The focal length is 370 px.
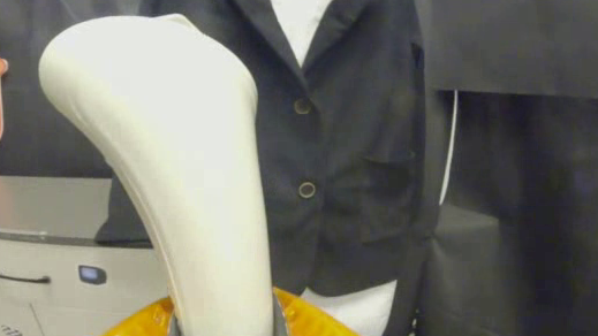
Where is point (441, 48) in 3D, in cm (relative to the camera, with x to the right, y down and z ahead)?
(44.2, -39.3, 100.1)

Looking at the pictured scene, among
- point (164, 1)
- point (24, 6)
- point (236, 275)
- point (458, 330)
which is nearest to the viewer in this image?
point (236, 275)

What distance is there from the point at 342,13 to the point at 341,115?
0.169m

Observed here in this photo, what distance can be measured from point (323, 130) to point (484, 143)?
69.6 cm

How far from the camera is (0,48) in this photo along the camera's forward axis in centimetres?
68.7

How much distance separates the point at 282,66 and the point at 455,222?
89.3 centimetres

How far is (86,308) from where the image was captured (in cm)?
49.9

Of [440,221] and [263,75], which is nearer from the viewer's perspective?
[263,75]

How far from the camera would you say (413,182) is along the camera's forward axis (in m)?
0.605

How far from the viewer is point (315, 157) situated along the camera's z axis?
1.705 feet

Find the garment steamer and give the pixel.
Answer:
(176, 189)

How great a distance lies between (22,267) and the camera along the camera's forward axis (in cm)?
44.9

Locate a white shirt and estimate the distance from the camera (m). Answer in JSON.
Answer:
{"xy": [300, 9], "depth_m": 0.489}

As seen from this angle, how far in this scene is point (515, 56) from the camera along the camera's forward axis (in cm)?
75.4

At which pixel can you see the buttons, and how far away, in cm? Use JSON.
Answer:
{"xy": [305, 189], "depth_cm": 52.7}

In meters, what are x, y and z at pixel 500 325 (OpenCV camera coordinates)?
(0.624, 0.535, 0.883)

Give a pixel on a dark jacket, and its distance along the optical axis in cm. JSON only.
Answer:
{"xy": [343, 107], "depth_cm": 52.0}

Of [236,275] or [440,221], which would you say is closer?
[236,275]

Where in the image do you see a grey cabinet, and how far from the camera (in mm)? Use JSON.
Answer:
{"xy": [27, 257], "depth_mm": 449}

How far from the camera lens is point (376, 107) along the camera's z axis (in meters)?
0.531

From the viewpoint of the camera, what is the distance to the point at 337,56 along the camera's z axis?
1.647 feet

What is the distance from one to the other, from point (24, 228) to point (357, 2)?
0.657 metres
